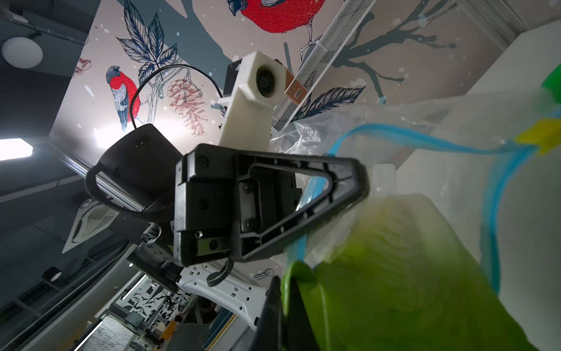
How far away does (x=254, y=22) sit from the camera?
54.8cm

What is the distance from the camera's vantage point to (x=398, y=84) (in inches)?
22.19

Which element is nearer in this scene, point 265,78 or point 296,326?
point 296,326

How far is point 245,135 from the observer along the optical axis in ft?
0.536

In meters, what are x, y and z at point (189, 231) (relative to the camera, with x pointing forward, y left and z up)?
(0.121, 0.056, -0.033)

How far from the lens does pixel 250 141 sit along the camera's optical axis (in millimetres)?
167

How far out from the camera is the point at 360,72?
565 millimetres

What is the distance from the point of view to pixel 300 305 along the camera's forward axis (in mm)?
74

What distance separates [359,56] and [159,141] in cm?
57.2

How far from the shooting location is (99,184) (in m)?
0.188

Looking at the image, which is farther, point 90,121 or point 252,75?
point 90,121

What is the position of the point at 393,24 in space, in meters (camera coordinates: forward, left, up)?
(0.529, -0.300, 0.373)

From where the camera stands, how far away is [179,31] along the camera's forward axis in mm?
570

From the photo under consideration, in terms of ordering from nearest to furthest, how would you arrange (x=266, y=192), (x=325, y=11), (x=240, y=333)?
(x=266, y=192) < (x=325, y=11) < (x=240, y=333)

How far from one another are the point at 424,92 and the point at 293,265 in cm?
67.1

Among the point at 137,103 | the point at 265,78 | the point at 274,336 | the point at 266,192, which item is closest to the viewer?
the point at 274,336

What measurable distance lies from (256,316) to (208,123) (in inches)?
20.32

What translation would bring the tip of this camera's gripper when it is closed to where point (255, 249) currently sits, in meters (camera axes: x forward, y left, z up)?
(0.022, 0.016, 0.008)

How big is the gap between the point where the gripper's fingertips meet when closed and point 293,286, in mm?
13

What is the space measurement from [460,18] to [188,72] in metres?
0.763

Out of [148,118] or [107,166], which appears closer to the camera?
[107,166]

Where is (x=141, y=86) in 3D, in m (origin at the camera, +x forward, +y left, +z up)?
(0.604, 0.429, 0.250)

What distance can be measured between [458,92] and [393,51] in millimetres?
218

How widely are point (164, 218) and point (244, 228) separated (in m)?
0.109

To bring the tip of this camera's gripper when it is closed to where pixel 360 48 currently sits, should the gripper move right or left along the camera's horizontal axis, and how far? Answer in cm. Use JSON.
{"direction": "right", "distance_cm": 22.1}

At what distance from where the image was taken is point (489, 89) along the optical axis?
43.9cm

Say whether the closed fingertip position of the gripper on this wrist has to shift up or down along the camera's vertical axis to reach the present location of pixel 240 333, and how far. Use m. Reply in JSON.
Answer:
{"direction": "down", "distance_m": 0.523}
